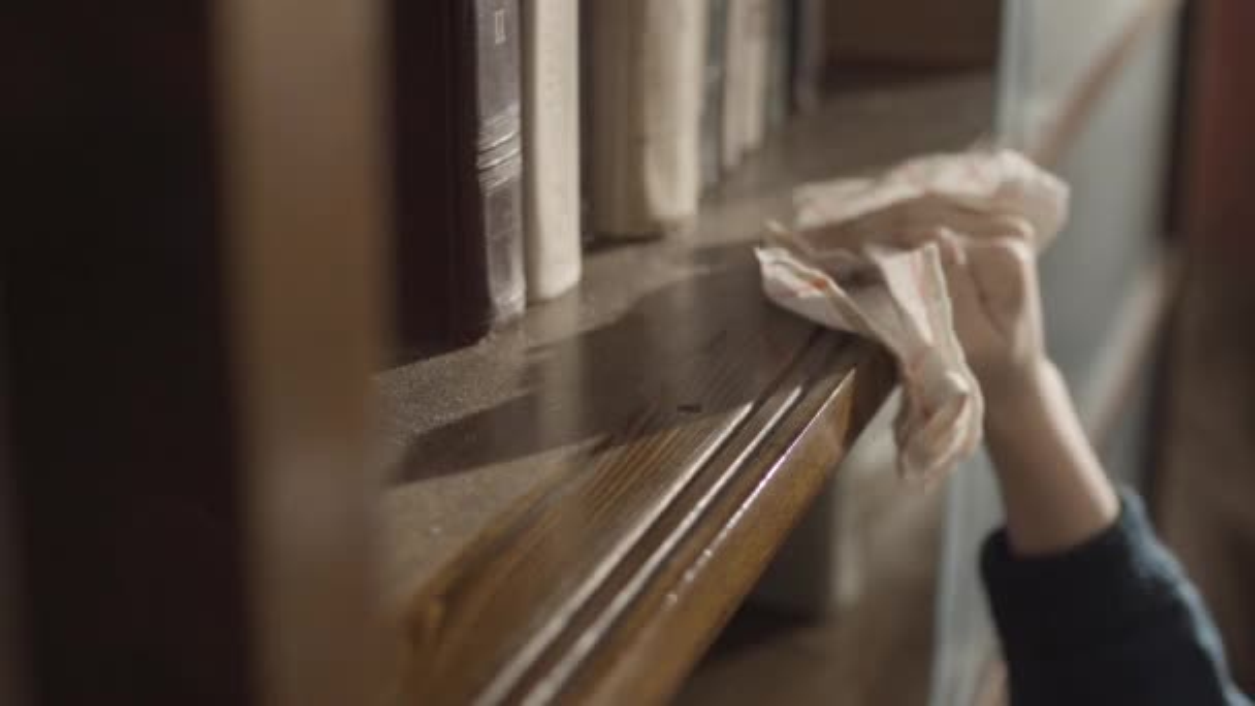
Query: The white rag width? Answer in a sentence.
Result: It measures about 0.19 metres.
